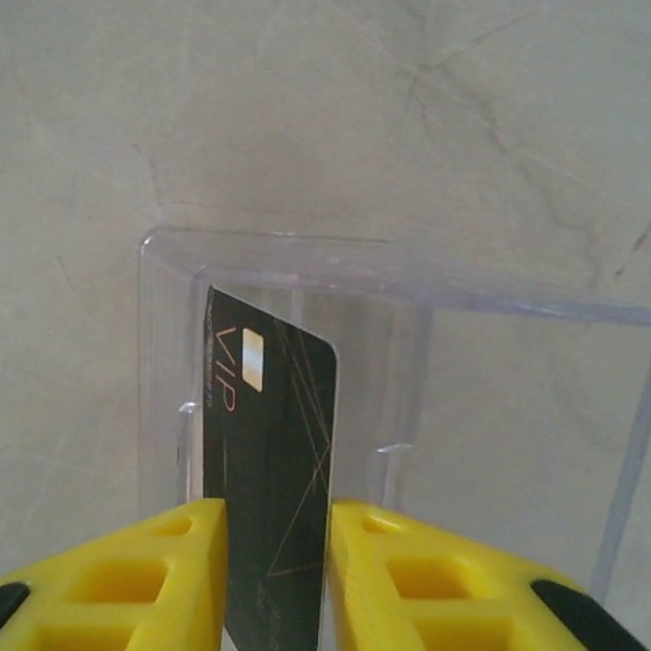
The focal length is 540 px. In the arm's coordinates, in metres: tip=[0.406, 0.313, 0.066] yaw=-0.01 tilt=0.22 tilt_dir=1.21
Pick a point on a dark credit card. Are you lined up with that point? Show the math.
Dark credit card: pixel (266, 433)
Spot straight below the gripper: (276, 527)
Offset right in the image: about -0.001 m
Offset up in the image: about 0.016 m
Image right, in the arm's axes = (cos(yaw), sin(yaw)) = (cos(-0.01), sin(-0.01)) = (1.000, -0.010)
Image up, in the arm's axes = (-sin(yaw), cos(yaw)) = (0.010, 1.000)
Move = offset right * image right + offset up * image up = -0.001 * (1.000, -0.010) + 0.016 * (0.010, 1.000) = (-0.001, 0.016) m
Goal = tip + move = (0.406, 0.313) + (-0.001, 0.016) = (0.405, 0.329) m
Distance to move = sqrt((-0.001)^2 + 0.016^2) = 0.016 m
Lined up (within 0.02 m)? 0.016 < 0.02, so yes
